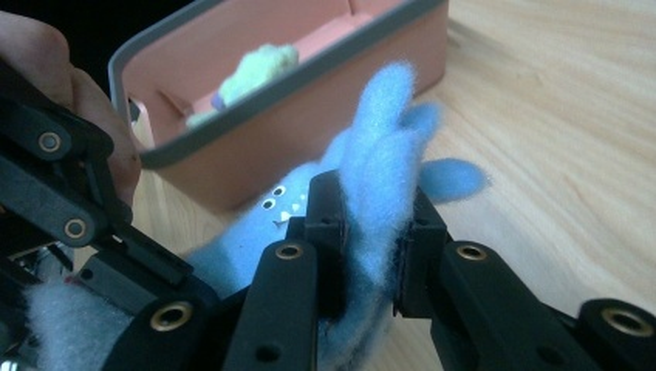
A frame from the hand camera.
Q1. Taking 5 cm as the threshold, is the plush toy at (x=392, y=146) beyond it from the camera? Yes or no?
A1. Yes

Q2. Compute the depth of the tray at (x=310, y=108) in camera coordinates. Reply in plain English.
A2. Close to 24.1 cm.

